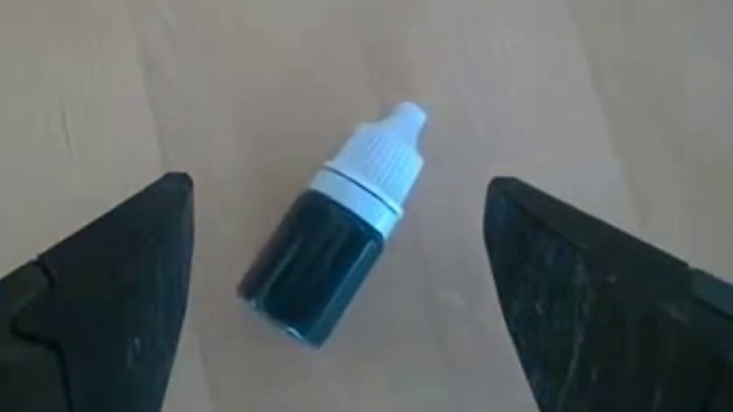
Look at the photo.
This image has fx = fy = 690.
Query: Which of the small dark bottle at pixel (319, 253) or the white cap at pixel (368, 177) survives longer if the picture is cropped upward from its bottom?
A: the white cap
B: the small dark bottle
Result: A
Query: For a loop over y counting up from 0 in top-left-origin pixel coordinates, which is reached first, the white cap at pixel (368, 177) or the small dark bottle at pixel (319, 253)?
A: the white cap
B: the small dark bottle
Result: A
